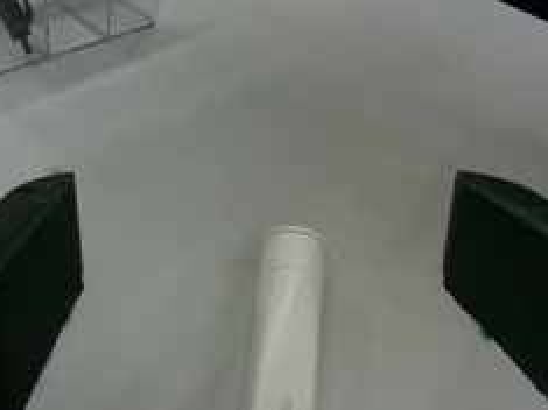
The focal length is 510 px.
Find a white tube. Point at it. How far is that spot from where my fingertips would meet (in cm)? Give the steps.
Where the fingertips would meet: at (269, 194), depth ≈ 11.2 cm
White tube: at (280, 378), depth ≈ 14.7 cm
Forward = object depth - fingertip depth = 14.7 - 11.2 = 3.5 cm
Right of the fingertips ≈ 0.7 cm
Down from the fingertips ≈ 5.6 cm
Distance = sqrt(forward^2 + right^2 + down^2) = sqrt(3.5^2 + 0.7^2 + 5.6^2) = 6.6 cm
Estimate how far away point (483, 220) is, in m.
0.088
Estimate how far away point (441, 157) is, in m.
0.285
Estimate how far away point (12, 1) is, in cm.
23.9
